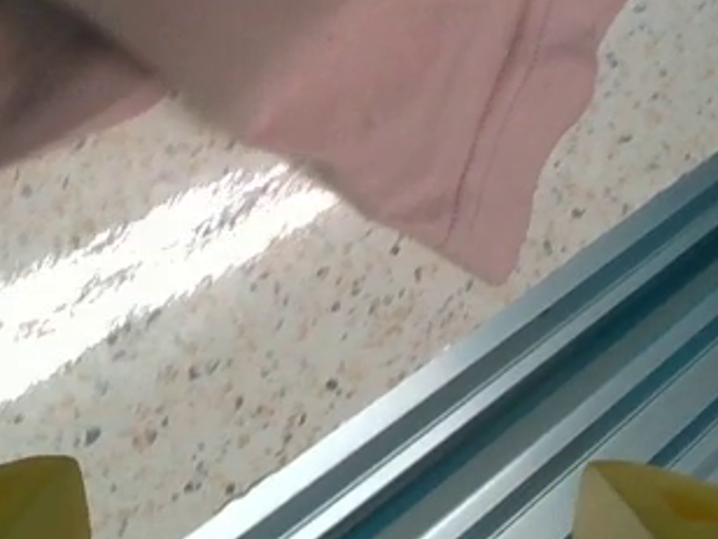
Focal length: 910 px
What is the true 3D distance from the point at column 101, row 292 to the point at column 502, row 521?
13.9 cm or so.
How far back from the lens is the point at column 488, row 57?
It's about 22.0 cm away.
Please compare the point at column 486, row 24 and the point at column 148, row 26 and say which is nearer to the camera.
The point at column 148, row 26 is closest.
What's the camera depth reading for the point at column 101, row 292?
17.7 cm.
